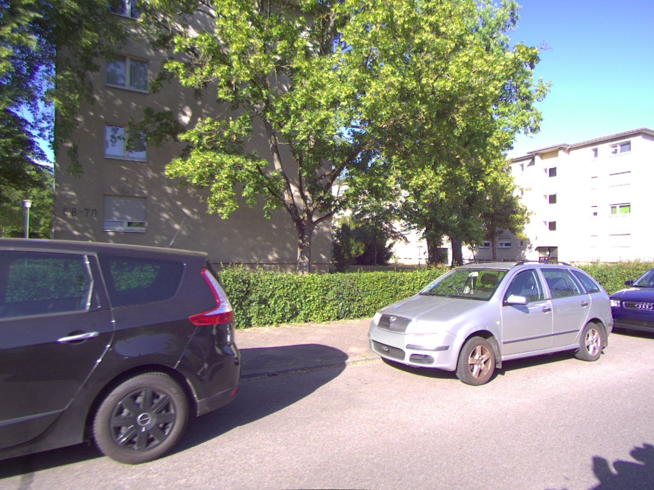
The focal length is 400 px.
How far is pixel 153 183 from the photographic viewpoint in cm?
1676

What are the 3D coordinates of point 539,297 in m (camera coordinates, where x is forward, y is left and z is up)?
(5.51, -2.93, -0.69)

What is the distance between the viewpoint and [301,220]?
51.5ft

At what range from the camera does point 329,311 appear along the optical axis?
30.1 ft

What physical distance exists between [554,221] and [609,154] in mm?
7579

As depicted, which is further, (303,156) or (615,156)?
(615,156)

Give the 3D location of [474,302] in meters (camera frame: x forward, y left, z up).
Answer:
(5.02, -1.85, -0.70)

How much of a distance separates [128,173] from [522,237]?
1605 inches

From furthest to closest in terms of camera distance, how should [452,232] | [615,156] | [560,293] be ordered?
[615,156]
[452,232]
[560,293]

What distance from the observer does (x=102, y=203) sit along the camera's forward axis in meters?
16.0

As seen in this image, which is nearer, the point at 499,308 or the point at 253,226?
the point at 499,308

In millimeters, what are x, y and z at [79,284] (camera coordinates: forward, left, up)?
(2984, 1824, -282)

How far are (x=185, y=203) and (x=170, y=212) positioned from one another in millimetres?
715

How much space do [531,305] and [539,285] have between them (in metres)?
0.42

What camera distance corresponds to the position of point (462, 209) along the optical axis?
30271 mm

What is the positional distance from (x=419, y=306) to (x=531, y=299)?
161cm

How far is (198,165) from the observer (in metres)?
10.8

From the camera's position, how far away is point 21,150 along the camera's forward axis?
9.47 metres

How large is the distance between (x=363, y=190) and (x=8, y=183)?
11.1 m

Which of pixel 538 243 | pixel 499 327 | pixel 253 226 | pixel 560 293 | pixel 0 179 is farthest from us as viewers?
pixel 538 243

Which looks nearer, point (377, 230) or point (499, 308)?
point (499, 308)

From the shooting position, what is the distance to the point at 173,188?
56.1 ft

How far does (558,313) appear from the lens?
568cm
